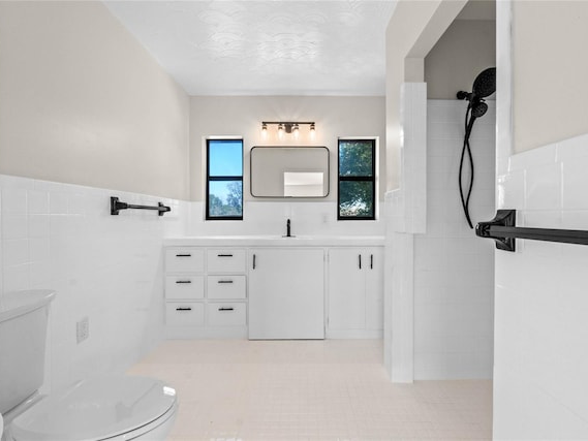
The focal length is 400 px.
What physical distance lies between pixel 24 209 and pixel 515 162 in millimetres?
1901

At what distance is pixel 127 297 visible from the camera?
2.78 metres

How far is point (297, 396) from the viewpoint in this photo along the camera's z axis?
2.32m

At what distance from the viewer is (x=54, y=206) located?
199cm

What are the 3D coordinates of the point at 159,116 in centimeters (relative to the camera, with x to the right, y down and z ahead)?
(-113, -88, 340)

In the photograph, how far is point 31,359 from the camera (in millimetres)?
1475

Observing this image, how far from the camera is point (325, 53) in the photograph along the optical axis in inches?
124

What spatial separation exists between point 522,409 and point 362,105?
11.9ft

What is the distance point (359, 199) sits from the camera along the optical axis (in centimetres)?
414

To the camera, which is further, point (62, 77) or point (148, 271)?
point (148, 271)

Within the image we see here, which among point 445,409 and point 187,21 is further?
point 187,21

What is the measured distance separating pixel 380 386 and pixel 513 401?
1639mm

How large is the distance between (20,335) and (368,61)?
9.77 ft

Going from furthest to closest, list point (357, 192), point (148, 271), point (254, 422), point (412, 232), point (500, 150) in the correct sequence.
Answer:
1. point (357, 192)
2. point (148, 271)
3. point (412, 232)
4. point (254, 422)
5. point (500, 150)

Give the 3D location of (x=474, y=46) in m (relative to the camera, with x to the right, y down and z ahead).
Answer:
(1.14, -1.10, 2.48)

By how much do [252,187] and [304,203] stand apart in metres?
0.56

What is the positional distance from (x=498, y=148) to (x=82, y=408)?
1443 millimetres

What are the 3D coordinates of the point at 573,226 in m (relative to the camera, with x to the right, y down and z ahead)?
(0.50, 0.01, 0.70)

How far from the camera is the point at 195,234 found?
4180 millimetres

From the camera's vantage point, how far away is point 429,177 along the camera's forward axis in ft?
8.15

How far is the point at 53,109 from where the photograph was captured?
201 centimetres

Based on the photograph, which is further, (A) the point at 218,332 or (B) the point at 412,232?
(A) the point at 218,332

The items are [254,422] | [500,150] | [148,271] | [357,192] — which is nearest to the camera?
[500,150]
